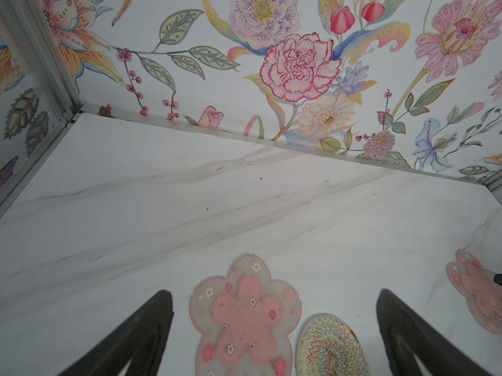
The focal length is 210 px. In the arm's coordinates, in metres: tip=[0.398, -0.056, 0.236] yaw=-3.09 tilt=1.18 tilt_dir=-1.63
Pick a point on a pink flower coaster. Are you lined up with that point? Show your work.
Pink flower coaster: at (245, 307)
Where the gripper would land if lowered straight down: (224, 349)
Offset right in the image: about 0.022 m
Offset up in the image: about 0.045 m
Image right, in the arm's axes = (cos(yaw), sin(yaw)) = (cos(-3.09), sin(-3.09)) = (-0.999, -0.052)
Image up, in the arm's axes = (-sin(yaw), cos(yaw)) = (0.052, -0.999)
Move = offset right * image right + offset up * image up = 0.022 * (-0.999, -0.052) + 0.045 * (0.052, -0.999) = (-0.020, -0.046) m
Goal = tip + move = (0.398, -0.056) + (-0.020, -0.046) = (0.378, -0.102) m
Length of the move = sqrt((-0.020)^2 + (-0.046)^2) = 0.050 m
Lined up (within 0.02 m)? 0.050 >= 0.02, so no
